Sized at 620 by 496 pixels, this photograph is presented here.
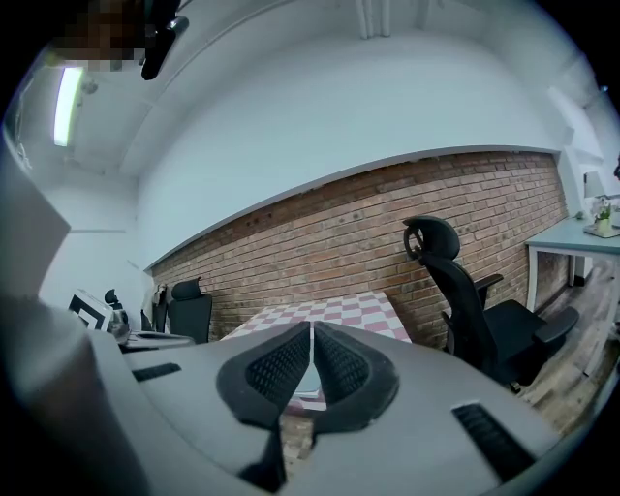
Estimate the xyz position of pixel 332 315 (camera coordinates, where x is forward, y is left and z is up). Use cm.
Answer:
(64.4, -10.1, -31.3)

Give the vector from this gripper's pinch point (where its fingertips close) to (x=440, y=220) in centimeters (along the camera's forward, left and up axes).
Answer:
(24.7, -39.5, 13.7)

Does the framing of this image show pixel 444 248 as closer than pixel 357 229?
Yes

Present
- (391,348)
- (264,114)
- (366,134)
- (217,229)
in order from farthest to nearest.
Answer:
(217,229), (264,114), (366,134), (391,348)

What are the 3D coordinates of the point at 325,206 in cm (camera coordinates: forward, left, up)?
(85.0, -8.8, 24.6)

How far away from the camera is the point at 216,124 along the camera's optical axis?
0.939 m

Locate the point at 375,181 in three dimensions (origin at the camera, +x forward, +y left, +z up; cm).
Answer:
(76.3, -36.9, 38.3)

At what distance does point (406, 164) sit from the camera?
2.305ft

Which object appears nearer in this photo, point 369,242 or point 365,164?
point 365,164

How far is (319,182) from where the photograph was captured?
30.18 inches

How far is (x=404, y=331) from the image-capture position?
0.379 metres

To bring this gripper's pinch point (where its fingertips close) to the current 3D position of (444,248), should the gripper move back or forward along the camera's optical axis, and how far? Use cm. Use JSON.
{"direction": "forward", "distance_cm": 25.6}

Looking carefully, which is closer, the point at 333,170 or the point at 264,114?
the point at 333,170

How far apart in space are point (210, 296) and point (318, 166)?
1122mm

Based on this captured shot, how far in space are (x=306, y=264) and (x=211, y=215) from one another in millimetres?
791

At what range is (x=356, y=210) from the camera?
2.633ft

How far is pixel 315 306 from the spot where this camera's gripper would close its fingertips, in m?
0.757

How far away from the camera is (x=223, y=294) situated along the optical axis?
112.4 centimetres

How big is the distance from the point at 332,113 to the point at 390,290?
1088 mm

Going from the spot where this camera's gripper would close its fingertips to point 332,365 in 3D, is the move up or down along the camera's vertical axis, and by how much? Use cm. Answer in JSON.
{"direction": "down", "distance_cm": 1.9}

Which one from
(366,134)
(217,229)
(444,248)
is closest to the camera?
(444,248)

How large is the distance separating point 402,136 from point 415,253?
0.622 m

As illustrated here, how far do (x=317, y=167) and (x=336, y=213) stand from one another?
0.282 meters

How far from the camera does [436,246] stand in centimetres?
41.1

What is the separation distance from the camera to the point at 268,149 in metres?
0.801

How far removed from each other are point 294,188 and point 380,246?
57.8 cm

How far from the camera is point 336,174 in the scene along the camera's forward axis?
28.25 inches
